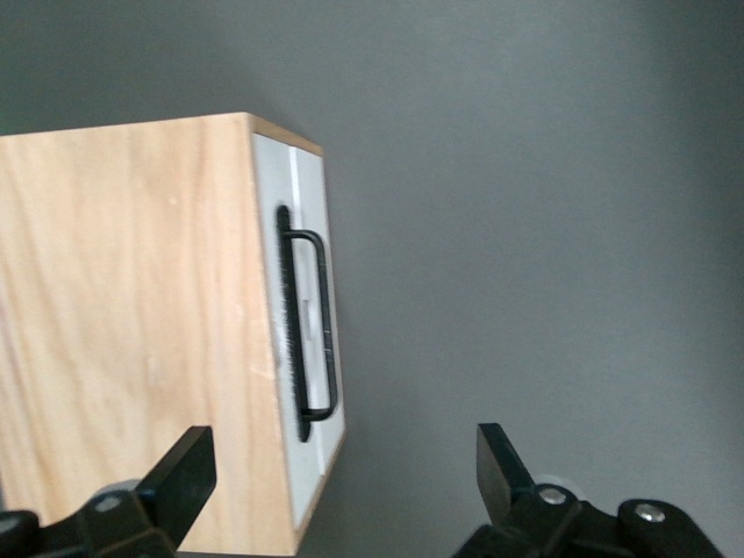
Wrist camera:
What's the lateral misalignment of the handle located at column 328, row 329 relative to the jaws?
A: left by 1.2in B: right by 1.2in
A
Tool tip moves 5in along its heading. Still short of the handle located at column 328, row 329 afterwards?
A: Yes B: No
A
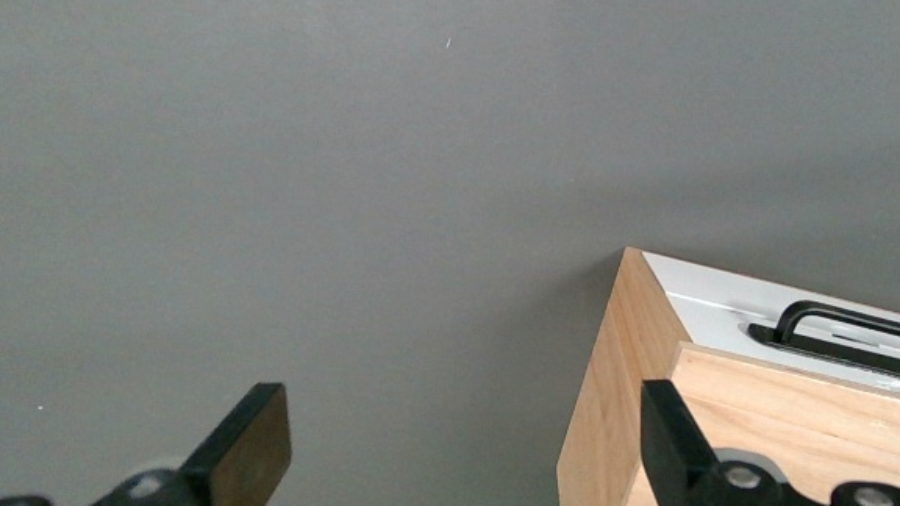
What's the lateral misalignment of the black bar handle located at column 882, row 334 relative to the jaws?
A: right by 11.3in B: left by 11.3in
A
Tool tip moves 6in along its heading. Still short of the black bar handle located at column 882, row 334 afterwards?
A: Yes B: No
A
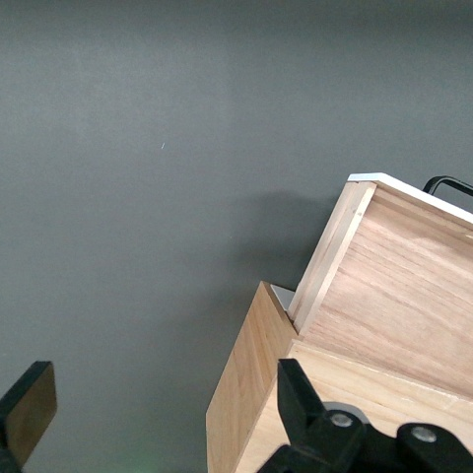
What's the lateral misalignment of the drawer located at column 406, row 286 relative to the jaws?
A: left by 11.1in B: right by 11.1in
B
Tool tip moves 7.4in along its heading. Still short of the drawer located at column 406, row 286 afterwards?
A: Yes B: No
A
